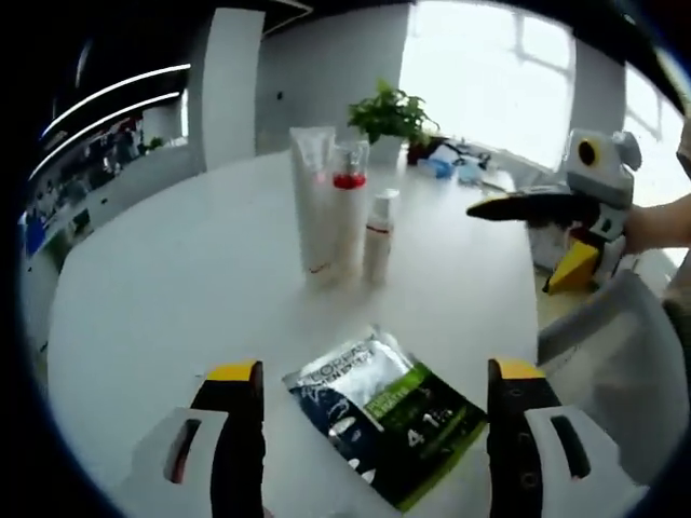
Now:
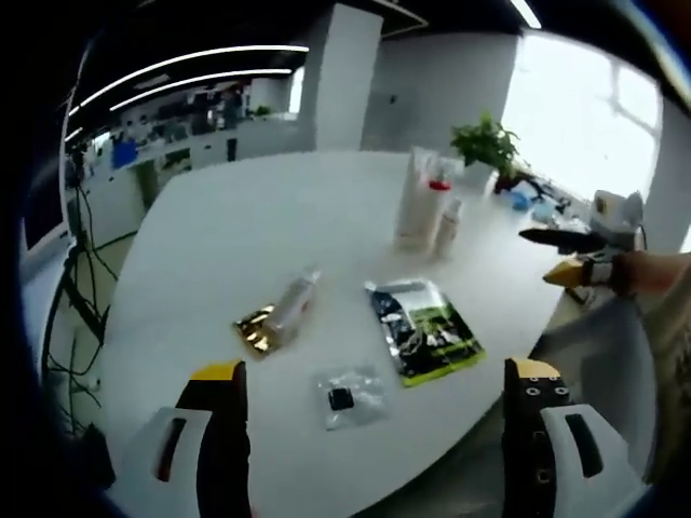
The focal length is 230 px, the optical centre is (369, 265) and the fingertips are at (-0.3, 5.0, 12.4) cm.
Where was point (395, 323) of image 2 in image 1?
[352, 432]
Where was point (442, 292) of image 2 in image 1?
[399, 347]
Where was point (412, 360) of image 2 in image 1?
[395, 480]
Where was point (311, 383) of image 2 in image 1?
out of view
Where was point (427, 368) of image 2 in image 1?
[418, 480]
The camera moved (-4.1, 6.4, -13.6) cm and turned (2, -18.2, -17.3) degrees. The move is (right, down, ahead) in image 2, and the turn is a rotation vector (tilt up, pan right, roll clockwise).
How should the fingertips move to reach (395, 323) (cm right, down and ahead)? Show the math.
Match in image 1: (352, 432)
Lens distortion: too large to triangulate
Depth by eye ≈ 28.2 cm
Right of the camera ≈ 3.3 cm
Down from the camera ≈ 7.3 cm
Offset = (right, down, depth) − fingertips = (3.3, 7.3, 28.2) − (-0.3, 5.0, 12.4) = (3.6, 2.3, 15.8) cm
Would the fingertips close on that exact spot? no
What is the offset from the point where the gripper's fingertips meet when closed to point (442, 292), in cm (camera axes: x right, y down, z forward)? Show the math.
Match in image 1: (399, 347)
Lens distortion: small
Corrected for the turn = (399, 347) rotated by (-2, 18.2, 17.3) degrees = (448, 380)
Disparity in y = 380 − 292 = 88 px
Pixels from centre = 380 − 265 = 115 px
Depth = (focal length × move down − pixels from centre × move ahead) / disparity = (230 × 6.4 − 115 × (-13.6)) / 88 = (1472 − (-1564)) / 88 = 3036 / 88 = 34.5 cm
Right of the camera ≈ 11.4 cm
Down from the camera ≈ 4.3 cm
Offset = (right, down, depth) − fingertips = (11.4, 4.3, 34.5) − (-0.3, 5.0, 12.4) = (11.7, -0.7, 22.1) cm
Would the fingertips close on that exact spot? no
